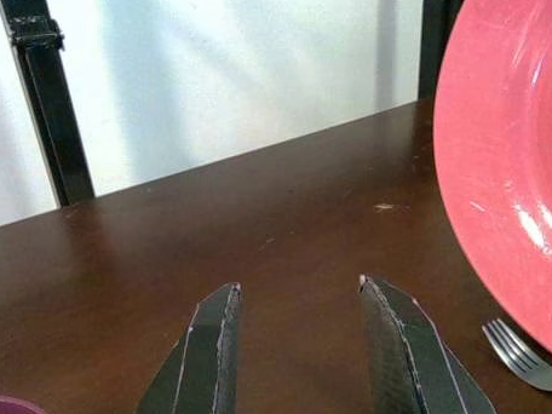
How far apart are the fork at <548, 375> and the spot at <415, 314> in real space, point to point? Tell me briefly.
Answer:
I get 0.243 meters.
What's the camera depth reading for the fork at <548, 375>? Tell me briefly.
Answer:
The fork at <548, 375> sits about 0.279 meters away.
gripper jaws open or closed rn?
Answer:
Open
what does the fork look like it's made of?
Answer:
It looks like shiny metal.
Which is at less depth: the spot at <72, 286> or the spot at <386, 219>? Tell me briefly.
Answer:
The spot at <72, 286> sits closer.
I need to know which is nearer the camera, the spot at <548, 168> or the spot at <513, 384>. Tell me briefly.
Answer:
It looks like the spot at <548, 168> is nearer.
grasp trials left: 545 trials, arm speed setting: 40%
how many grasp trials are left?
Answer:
There are 545 grasp trials left.
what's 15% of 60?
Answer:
9
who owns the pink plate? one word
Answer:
Can't tell
